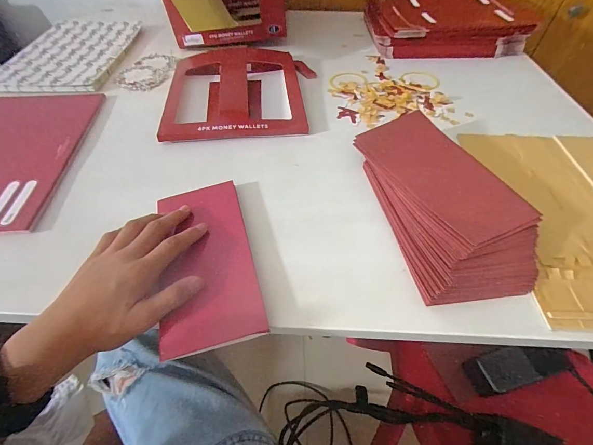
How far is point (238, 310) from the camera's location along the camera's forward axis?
24.5 centimetres

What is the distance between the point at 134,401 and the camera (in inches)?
12.44

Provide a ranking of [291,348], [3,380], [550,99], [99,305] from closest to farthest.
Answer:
[3,380], [99,305], [550,99], [291,348]

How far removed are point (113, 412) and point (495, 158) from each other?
54.4cm

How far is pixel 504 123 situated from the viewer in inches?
17.39

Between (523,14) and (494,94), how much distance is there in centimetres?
43.9

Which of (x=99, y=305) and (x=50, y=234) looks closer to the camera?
(x=99, y=305)

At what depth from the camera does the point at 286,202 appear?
1.084ft

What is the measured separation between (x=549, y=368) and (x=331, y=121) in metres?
0.483

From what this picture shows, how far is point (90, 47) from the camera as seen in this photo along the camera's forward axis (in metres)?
0.537

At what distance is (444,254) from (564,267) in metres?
0.122

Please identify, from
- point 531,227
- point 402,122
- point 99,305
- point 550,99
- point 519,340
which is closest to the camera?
point 99,305

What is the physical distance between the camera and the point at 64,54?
51.3 centimetres

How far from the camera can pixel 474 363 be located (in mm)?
469

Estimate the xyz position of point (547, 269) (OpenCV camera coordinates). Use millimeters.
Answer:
(224, 43, 283)

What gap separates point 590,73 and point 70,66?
126.0 centimetres

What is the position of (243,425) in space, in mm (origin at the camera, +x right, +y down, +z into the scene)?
(-60, 223, 325)

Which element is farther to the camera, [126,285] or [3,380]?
[126,285]

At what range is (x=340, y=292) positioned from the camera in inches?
10.59

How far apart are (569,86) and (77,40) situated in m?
1.234

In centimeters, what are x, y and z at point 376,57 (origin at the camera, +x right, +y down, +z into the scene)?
(14.3, -29.9, 56.6)

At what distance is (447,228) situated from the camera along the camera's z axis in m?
0.272

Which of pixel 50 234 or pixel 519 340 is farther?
pixel 50 234
